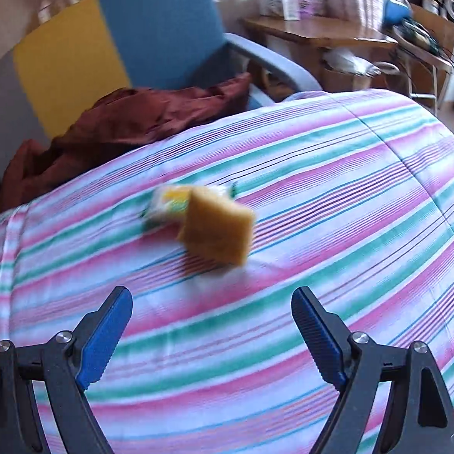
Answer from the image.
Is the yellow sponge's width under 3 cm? no
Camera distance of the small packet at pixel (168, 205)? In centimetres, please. Roughly 26.8 cm from the viewpoint.
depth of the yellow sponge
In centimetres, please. Approximately 21.3 cm.
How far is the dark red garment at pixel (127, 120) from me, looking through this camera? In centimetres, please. 42.6 cm, roughly.
